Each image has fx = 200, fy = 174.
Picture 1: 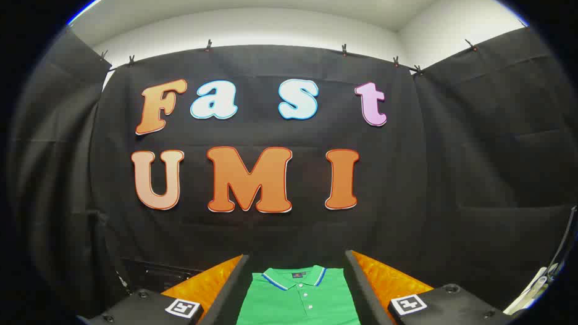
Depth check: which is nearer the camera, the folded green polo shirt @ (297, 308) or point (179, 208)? The folded green polo shirt @ (297, 308)
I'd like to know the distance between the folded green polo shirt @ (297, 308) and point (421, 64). 1860 mm
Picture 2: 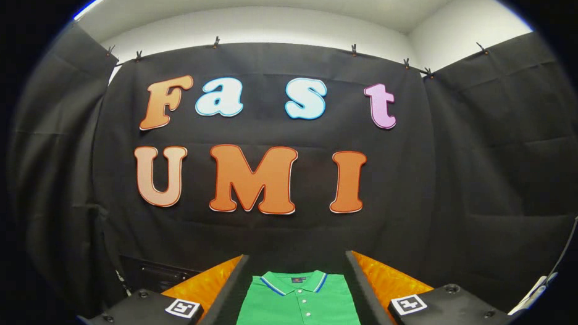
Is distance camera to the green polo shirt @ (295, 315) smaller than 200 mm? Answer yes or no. No
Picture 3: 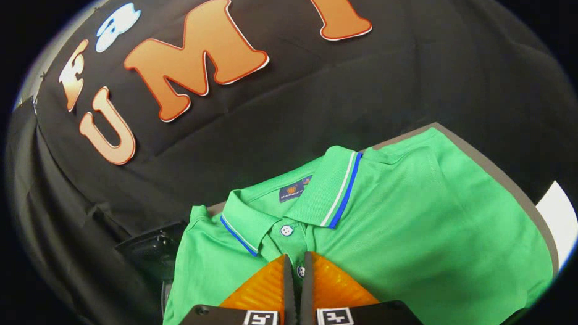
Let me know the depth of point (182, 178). 672 mm
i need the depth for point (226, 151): 630 mm
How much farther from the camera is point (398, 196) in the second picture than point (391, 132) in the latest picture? 277 mm
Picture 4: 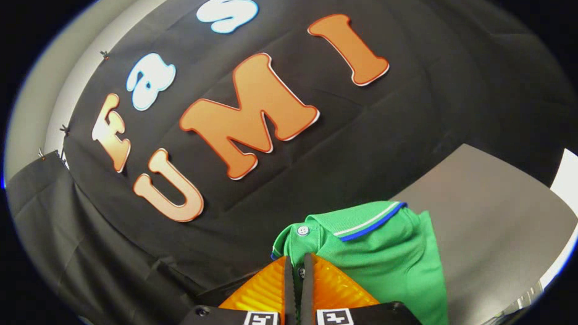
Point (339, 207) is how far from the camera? 724 mm
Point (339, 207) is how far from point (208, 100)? 641 mm
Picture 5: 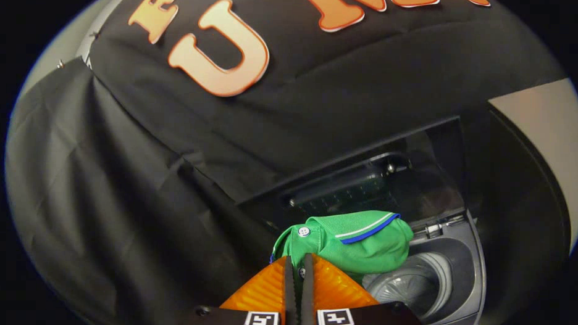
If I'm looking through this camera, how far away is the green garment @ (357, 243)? 139 mm
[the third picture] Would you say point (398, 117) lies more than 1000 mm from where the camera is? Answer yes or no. No
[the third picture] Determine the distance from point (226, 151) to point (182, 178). 230 mm
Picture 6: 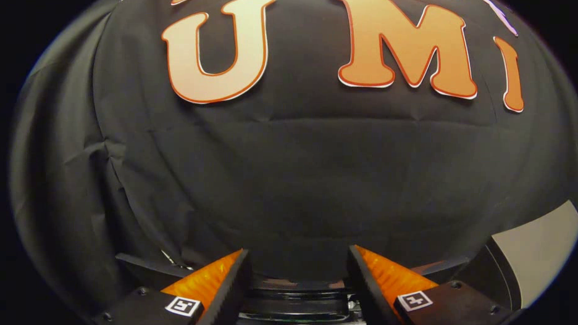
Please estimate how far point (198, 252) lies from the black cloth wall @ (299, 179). 593 mm
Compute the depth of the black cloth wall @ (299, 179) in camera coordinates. 483 mm
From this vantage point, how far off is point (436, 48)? 279 mm
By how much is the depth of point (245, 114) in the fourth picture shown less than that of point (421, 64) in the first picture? 521 mm
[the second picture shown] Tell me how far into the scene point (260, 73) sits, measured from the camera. 918 mm
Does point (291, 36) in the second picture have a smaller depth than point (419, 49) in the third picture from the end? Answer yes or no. No
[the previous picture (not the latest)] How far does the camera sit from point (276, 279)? 102 mm
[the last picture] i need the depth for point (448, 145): 377 mm
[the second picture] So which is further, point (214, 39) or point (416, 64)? Point (416, 64)
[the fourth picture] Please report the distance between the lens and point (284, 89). 582 mm
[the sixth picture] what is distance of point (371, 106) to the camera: 380 mm
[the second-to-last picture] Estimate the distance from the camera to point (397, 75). 426 mm
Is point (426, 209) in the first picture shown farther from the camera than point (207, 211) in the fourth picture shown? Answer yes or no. Yes
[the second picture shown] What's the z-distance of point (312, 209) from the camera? 869 mm
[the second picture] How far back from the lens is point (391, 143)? 945 mm
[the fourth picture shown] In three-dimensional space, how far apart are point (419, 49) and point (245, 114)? 719 mm
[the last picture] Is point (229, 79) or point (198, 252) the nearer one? Point (229, 79)
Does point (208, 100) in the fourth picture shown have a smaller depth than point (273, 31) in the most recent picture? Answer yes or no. No
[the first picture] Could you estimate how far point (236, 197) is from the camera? 858 mm
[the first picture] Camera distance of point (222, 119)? 887 mm
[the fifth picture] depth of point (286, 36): 412 mm
